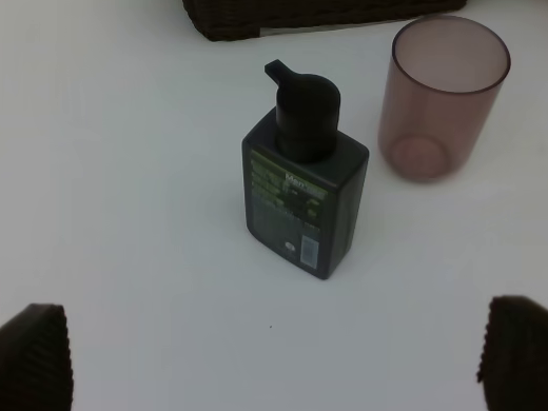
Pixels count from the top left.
After applying np.flipud to the image, which would appear higher, the dark green bottle @ [305, 183] or the mauve cup?
(A) the dark green bottle (B) the mauve cup

(A)

If the camera swivels sideways, in which direction, right or left, does the mauve cup get centred before it is lost?
(A) right (B) left

(A)

If the left half of the photo were blacked out, could you still see the mauve cup?
(A) no (B) yes

(B)

